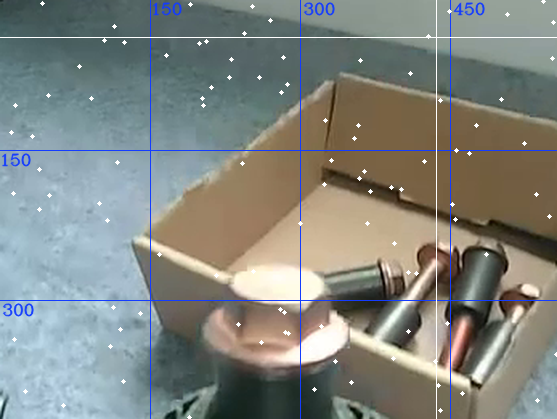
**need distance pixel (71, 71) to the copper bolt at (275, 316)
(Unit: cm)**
approx. 49.8 cm

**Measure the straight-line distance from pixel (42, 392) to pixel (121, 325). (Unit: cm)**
approx. 4.5 cm

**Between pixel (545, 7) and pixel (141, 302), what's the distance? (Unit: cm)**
approx. 29.8 cm

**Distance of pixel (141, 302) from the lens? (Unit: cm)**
approx. 34.2 cm

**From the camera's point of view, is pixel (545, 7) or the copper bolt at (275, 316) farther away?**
pixel (545, 7)

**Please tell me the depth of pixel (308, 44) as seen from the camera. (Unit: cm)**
approx. 54.6 cm

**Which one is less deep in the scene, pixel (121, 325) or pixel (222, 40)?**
pixel (121, 325)

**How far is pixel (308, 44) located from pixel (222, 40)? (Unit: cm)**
approx. 6.9 cm

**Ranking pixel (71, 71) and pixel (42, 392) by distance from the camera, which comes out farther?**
pixel (71, 71)

